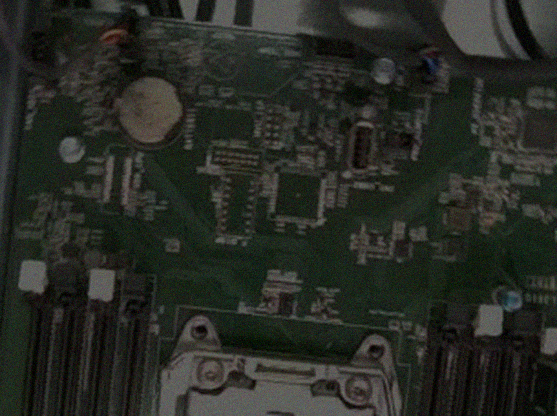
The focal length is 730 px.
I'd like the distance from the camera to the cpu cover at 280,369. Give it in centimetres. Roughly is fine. Maybe 22cm.
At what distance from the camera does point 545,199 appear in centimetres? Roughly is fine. Maybe 23cm.
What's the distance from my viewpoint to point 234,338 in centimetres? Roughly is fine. Around 22cm.
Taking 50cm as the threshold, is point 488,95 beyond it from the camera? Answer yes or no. No
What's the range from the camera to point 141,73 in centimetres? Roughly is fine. I'd estimate 23cm.
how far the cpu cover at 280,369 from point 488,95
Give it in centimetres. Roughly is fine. It's about 11cm.
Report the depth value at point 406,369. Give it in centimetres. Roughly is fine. Somewhere near 23cm.
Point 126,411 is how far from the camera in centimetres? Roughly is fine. It's about 22cm away.
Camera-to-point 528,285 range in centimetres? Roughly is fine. I'd say 23cm.
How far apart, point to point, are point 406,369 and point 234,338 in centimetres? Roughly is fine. Just about 5cm.
